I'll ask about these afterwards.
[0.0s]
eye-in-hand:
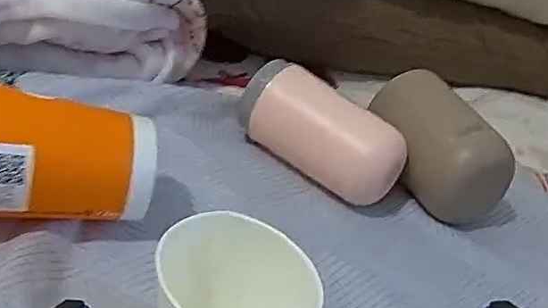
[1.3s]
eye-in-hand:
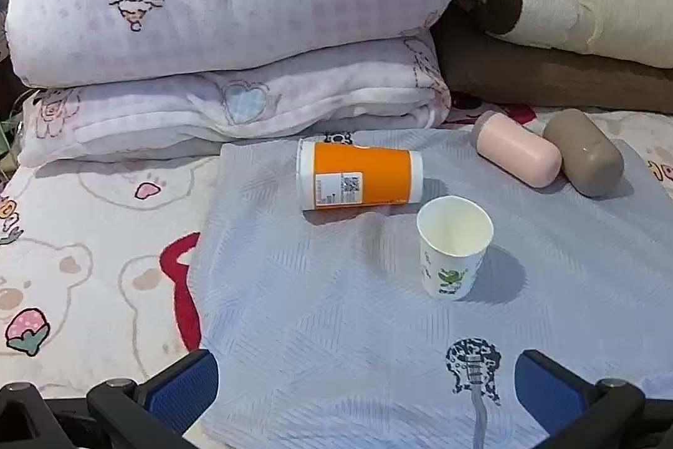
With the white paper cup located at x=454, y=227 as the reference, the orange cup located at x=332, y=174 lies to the left in the picture.
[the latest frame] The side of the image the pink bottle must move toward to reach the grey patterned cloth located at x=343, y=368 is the left.
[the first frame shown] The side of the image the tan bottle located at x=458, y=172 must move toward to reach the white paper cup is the left.
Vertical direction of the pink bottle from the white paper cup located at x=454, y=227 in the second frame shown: up
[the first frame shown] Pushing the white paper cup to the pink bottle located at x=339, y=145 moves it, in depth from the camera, farther
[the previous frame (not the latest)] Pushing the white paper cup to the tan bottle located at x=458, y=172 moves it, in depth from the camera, farther
